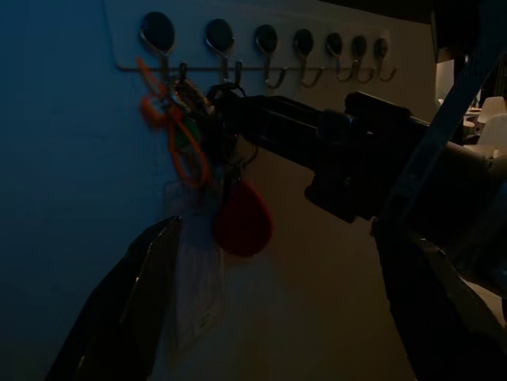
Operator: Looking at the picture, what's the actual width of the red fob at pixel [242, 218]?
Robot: 1.5 inches.
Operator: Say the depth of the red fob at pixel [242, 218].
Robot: 7.7 inches.
